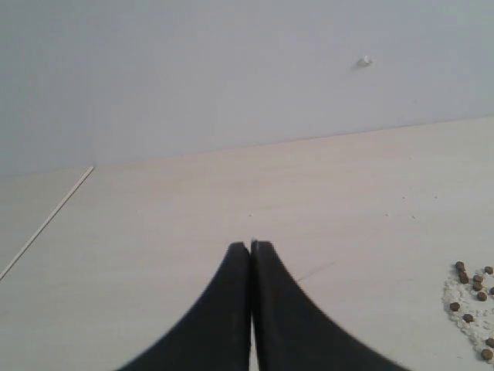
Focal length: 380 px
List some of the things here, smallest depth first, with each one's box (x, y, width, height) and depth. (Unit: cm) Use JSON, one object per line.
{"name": "small brown ball", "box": [472, 282, 11, 9], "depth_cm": 35.0}
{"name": "small brown ball", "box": [458, 272, 11, 12], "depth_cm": 36.1}

